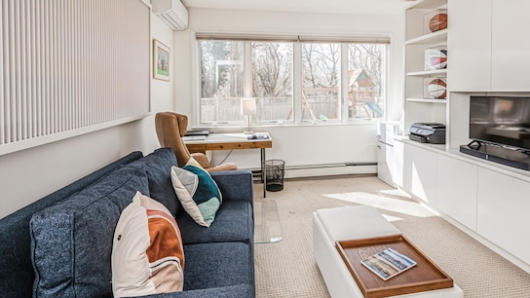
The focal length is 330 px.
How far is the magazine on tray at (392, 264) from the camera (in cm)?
168.2
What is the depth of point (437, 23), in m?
3.53
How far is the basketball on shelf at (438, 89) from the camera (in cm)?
372.4
